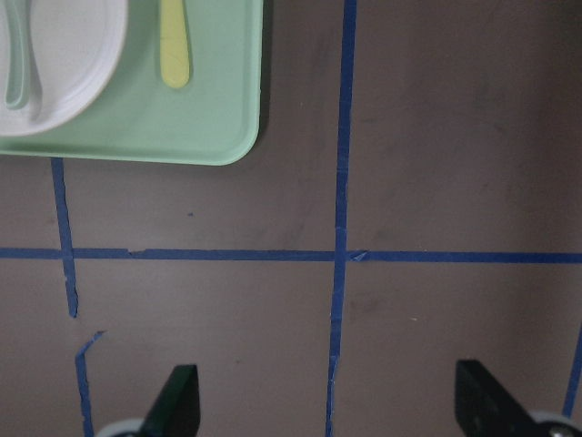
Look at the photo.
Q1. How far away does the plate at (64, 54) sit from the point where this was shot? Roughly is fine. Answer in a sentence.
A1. The distance from the camera to the plate at (64, 54) is 33cm.

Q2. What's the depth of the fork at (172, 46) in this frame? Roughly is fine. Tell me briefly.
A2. The fork at (172, 46) appears at a camera distance of 33cm.

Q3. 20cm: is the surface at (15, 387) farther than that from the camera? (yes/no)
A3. Yes.

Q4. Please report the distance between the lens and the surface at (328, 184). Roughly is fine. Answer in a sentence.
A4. In this image, the depth of the surface at (328, 184) is roughly 36cm.

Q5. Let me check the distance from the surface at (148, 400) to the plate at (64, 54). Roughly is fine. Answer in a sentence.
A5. Measured point to point, the surface at (148, 400) and the plate at (64, 54) are 32cm apart.

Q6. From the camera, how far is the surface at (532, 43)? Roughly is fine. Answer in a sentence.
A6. The distance between the camera and the surface at (532, 43) comes out to 34cm.

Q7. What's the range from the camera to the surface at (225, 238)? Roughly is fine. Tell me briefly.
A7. The camera is separated from the surface at (225, 238) by 37cm.

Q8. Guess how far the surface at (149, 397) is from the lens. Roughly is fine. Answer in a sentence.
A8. The picture puts the surface at (149, 397) at a depth of 41cm.

